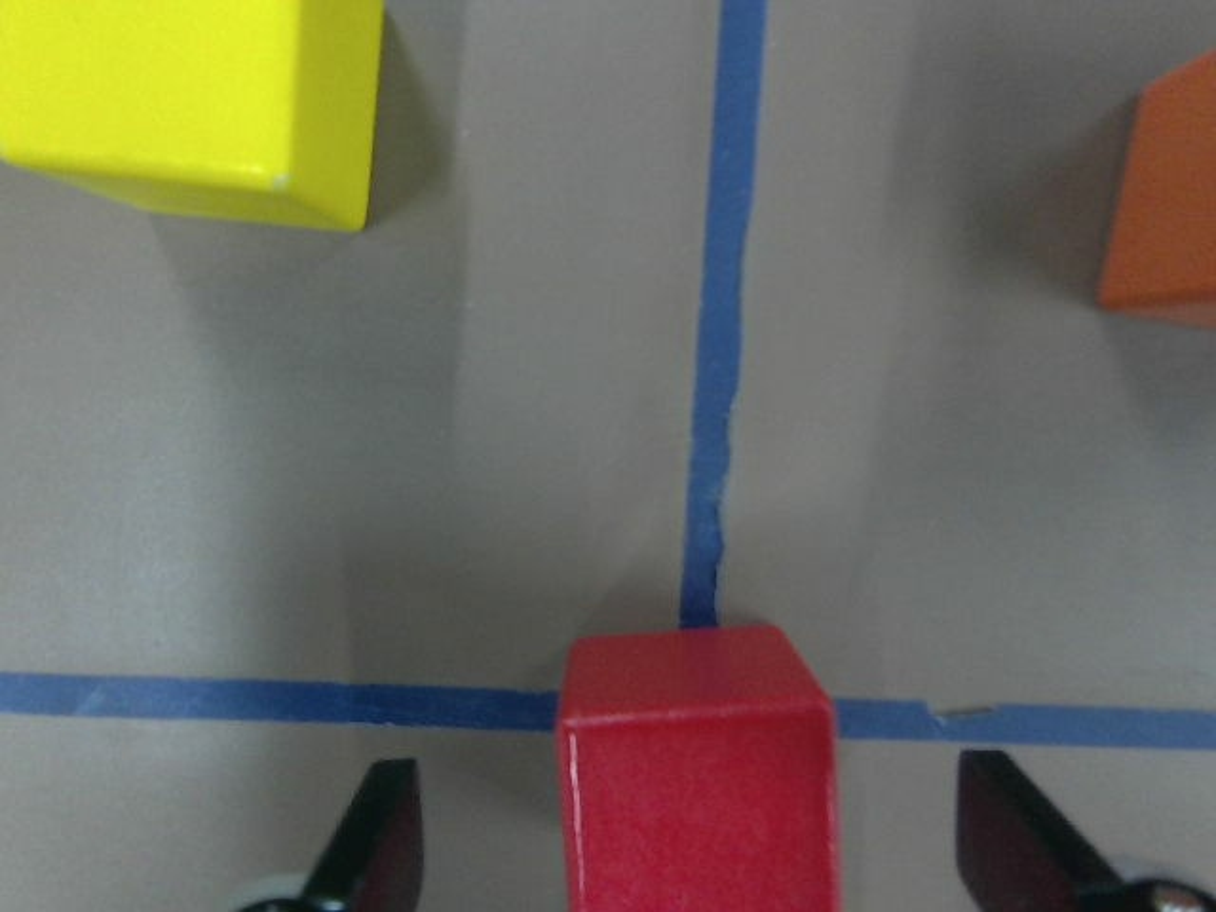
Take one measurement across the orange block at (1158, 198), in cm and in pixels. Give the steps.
True span ≈ 5.0 cm
Endpoints: (1158, 80), (1158, 318)
Apparent span = 318 − 80 = 238 px
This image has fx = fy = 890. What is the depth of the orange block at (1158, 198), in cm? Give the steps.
Distance from the camera = focal length × true span / apparent span = 890 × 5.0 / 238 = 18.7 cm
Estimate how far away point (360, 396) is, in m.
0.197
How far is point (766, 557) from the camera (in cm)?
20.5
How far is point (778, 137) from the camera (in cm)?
18.9
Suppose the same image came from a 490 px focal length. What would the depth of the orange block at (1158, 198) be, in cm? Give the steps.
Distance from the camera = focal length × true span / apparent span = 490 × 5.0 / 238 = 10.3 cm
